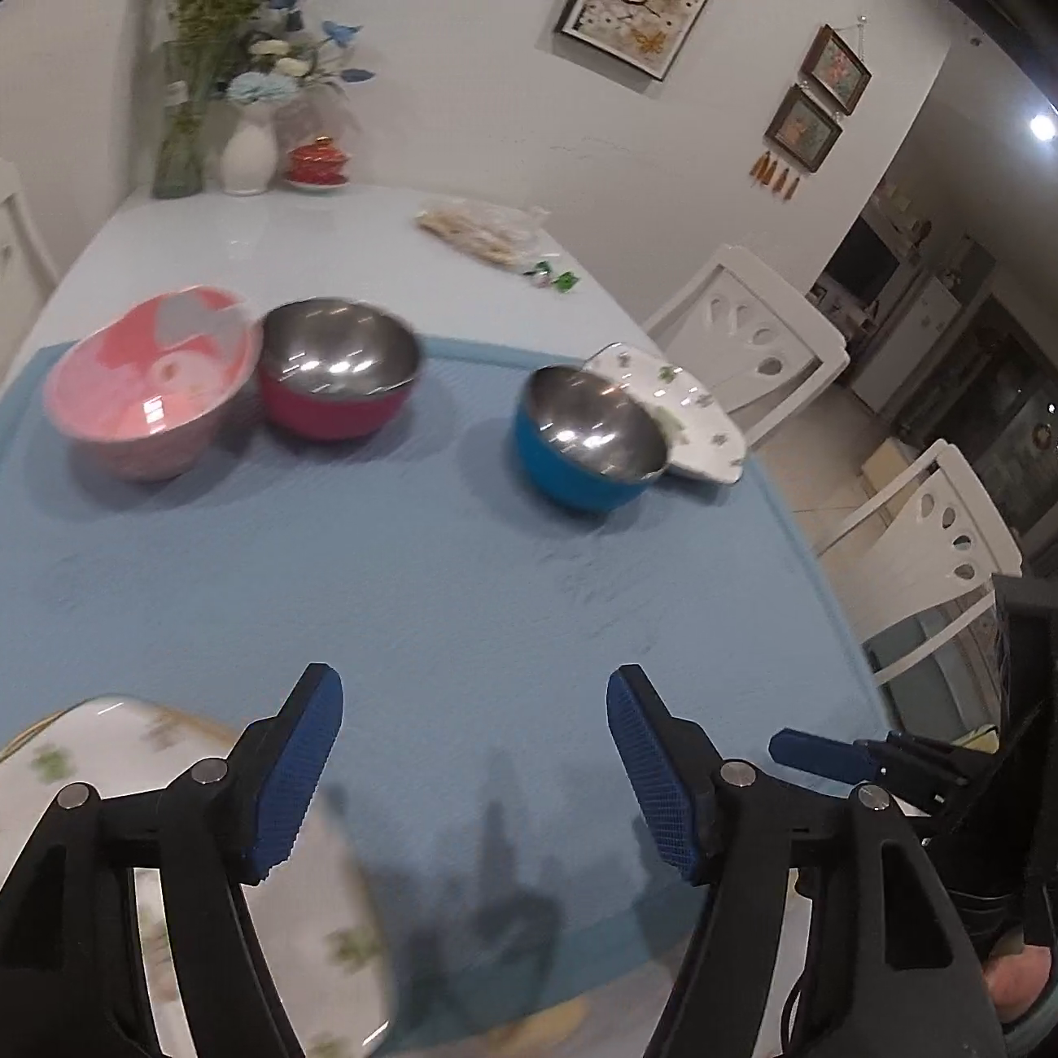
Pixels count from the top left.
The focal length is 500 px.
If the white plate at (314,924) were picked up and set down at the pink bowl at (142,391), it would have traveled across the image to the left.
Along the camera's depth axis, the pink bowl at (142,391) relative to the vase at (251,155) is closer.
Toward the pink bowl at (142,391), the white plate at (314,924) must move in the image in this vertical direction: up.
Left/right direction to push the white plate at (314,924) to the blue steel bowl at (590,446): right.
